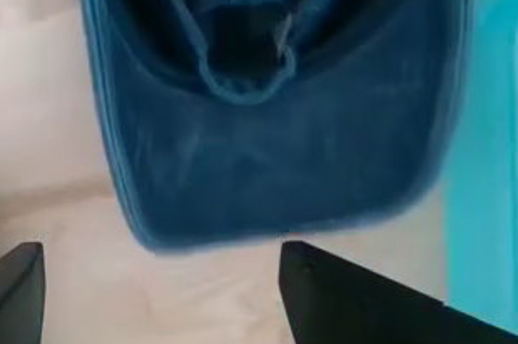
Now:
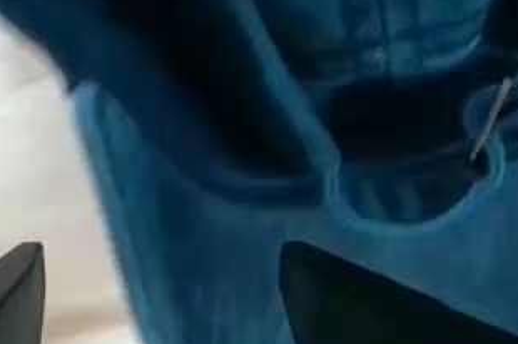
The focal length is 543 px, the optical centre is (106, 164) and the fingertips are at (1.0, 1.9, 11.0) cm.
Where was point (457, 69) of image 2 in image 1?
[264, 4]
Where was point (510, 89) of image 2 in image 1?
[292, 20]
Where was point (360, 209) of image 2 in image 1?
[220, 84]
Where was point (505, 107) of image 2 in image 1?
[291, 30]
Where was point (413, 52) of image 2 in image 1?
out of view
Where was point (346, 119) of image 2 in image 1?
[213, 29]
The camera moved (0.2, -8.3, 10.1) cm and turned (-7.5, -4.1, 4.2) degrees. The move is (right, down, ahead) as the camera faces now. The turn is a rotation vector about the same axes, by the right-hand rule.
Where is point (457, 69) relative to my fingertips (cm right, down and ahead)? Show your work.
Same point in image 1: (264, 4)
Lens distortion: small
Without the rotation = (264, 4) rotated by (7.5, 4.1, -4.2) degrees = (301, -96)
Parallax in y = -96 - 69 = -165 px
Pixels from centre = -96 - 164 = -260 px
Depth = (focal length * move down - pixels from centre * move ahead) / parallax = (543 * (-8.3) - (-260) * 10.1) / (-165) = (-4506.9 - (-2626)) / (-165) = -1880.9 / (-165) = 11.4 cm
Right of the camera = (x - centre x) * depth / focal length = (457 - 106) * 11.4 / 543 = 7.4 cm
Down from the camera = (y - centre y) * depth / focal length = (69 - 164) * 11.4 / 543 = -2.0 cm
Offset = (right, down, depth) - fingertips = (7.4, -2.0, 11.4) - (1.0, 1.9, 11.0) = (6.4, -3.9, 0.4) cm
Would closing now pinch that exact spot? no
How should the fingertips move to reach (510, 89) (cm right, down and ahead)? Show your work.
Same point in image 1: (292, 20)
Lens distortion: small
Without the rotation = (292, 20) rotated by (7.5, 4.1, -4.2) degrees = (332, -81)
Parallax in x = 332 - 510 = -178 px
Pixels from centre = 332 - 106 = 226 px
Depth = (focal length * move right - pixels from centre * move ahead) / parallax = (543 * 0.2 - 226 * 10.1) / (-178) = (108.6 - 2282.6) / (-178) = -2174 / (-178) = 12.2 cm
Right of the camera = (x - centre x) * depth / focal length = (510 - 106) * 12.2 / 543 = 9.1 cm
Down from the camera = (y - centre y) * depth / focal length = (89 - 164) * 12.2 / 543 = -1.7 cm
Offset = (right, down, depth) - fingertips = (9.1, -1.7, 12.2) - (1.0, 1.9, 11.0) = (8.1, -3.6, 1.2) cm
Would closing now pinch that exact spot? no
